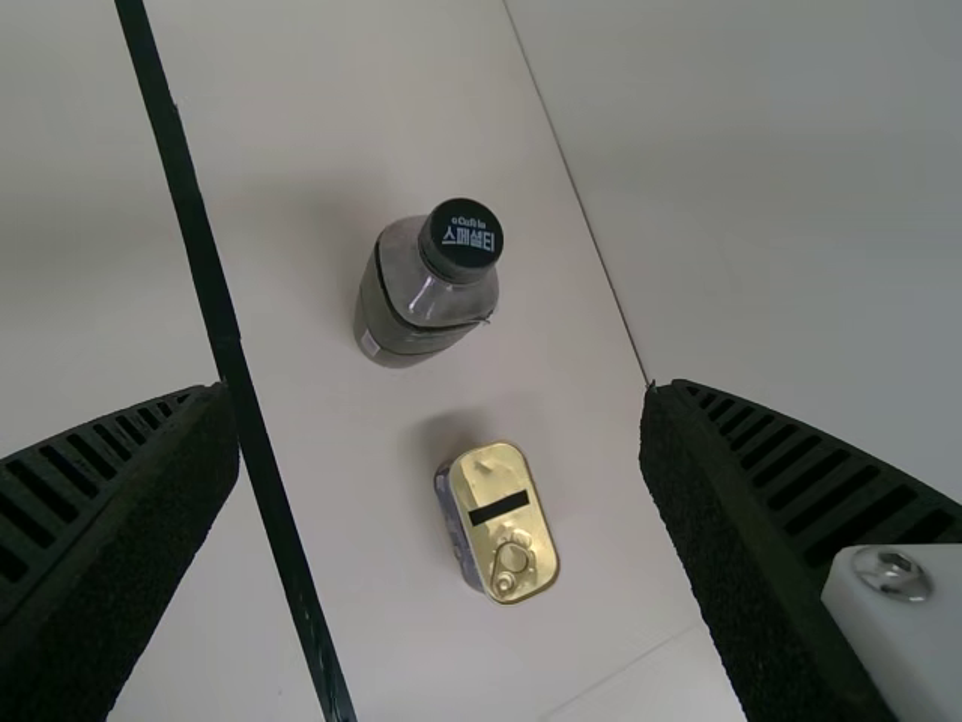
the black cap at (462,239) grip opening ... 3.8 cm
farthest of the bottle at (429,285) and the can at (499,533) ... the can
